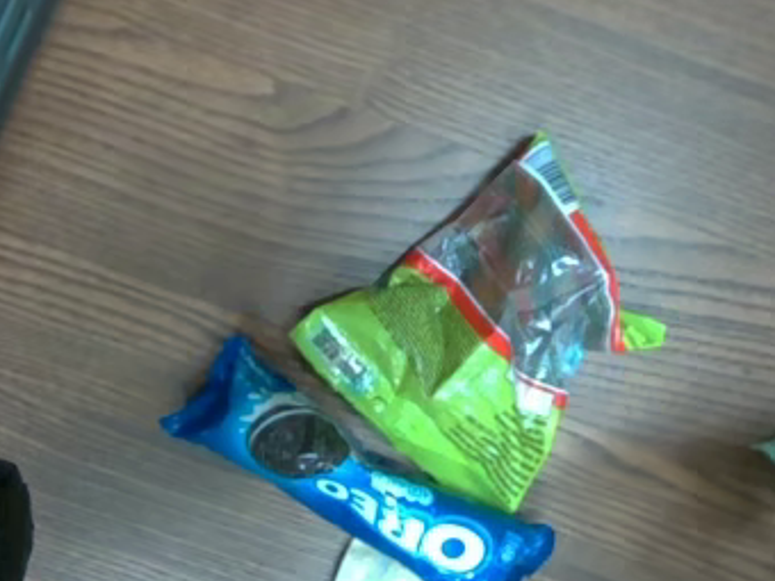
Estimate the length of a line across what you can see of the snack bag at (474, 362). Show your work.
Physical span ≈ 13.8 cm
Endpoints: (385, 433), (605, 260)
Span in the image = √((605 − 385)² + (433 − 260)²) = 280 px
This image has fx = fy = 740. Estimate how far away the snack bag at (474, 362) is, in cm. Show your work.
Distance from the camera = focal length × physical span / span in the image = 740 × 13.8 / 280 = 36.5 cm
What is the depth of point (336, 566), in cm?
38.6
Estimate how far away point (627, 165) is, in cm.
40.5
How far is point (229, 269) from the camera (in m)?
0.388
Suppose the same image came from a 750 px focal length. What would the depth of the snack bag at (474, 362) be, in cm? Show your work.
Distance from the camera = focal length × physical span / span in the image = 750 × 13.8 / 280 = 37.0 cm
